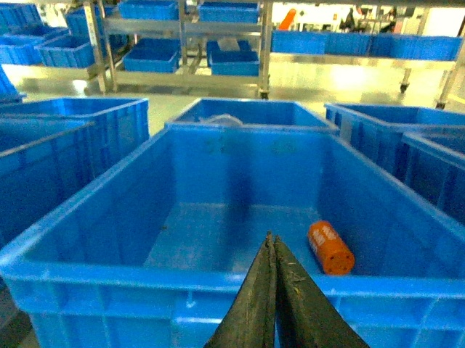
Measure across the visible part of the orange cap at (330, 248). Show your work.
Actual size ≈ 4.6 cm
Edges: (315, 256), (344, 241)
Apparent size = sqrt((344 - 315)^2 + (256 - 241)^2) = 33 px
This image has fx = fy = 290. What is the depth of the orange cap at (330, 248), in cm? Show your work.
Distance from the camera = focal length * actual size / apparent size = 290 * 4.6 / 33 = 40.4 cm
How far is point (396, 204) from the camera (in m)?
0.303
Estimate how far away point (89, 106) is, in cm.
101.0
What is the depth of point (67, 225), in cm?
22.8
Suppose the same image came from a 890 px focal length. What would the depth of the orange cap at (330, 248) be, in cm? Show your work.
Distance from the camera = focal length * actual size / apparent size = 890 * 4.6 / 33 = 124.1 cm
